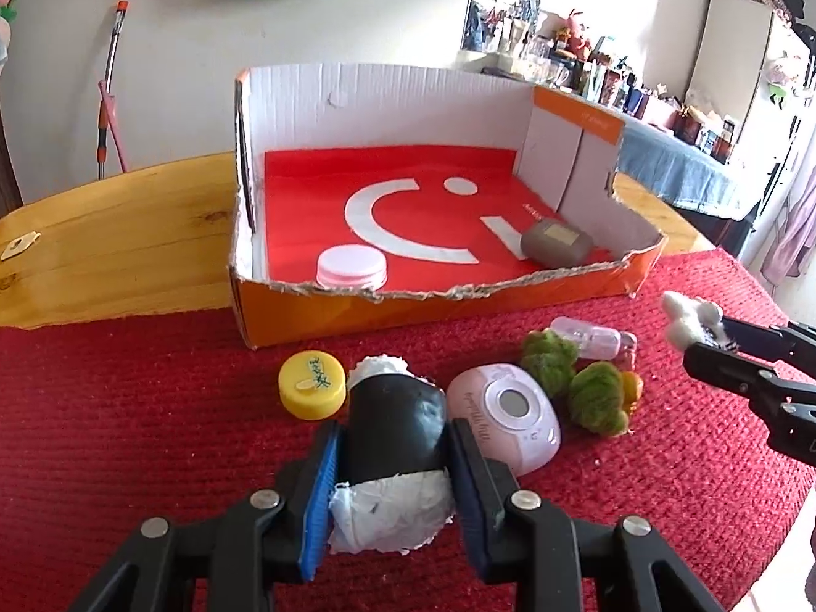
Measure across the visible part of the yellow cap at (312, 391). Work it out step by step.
Real size ≈ 3.1 cm
Edge pixels: (312, 350), (312, 420)
Apparent size = 420 − 350 = 70 px
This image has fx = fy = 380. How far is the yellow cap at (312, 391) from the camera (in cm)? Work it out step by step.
Distance = focal length × real size ÷ apparent size = 380 × 3.1 ÷ 70 = 16.8 cm
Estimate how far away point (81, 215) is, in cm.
27.5
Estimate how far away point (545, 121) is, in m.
0.305
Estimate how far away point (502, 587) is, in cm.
11.4
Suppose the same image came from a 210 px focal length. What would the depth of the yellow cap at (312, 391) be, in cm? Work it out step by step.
Distance = focal length × real size ÷ apparent size = 210 × 3.1 ÷ 70 = 9.3 cm
